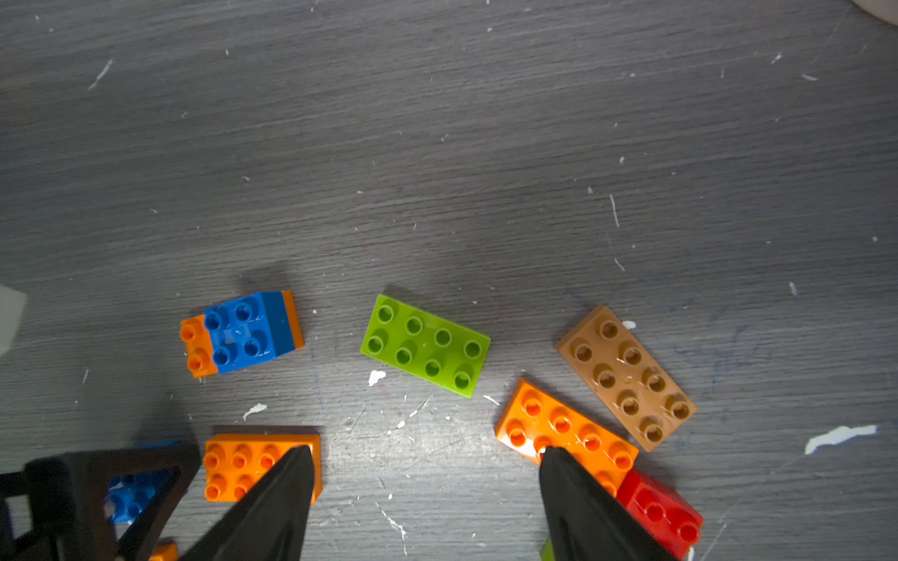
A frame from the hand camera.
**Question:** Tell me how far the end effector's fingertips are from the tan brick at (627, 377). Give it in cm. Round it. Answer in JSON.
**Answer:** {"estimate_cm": 11}

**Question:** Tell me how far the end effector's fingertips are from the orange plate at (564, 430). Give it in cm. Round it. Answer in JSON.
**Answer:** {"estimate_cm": 9}

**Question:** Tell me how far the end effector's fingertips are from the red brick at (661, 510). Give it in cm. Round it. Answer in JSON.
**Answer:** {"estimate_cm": 12}

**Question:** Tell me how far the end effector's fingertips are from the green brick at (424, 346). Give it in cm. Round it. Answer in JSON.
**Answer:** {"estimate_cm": 7}

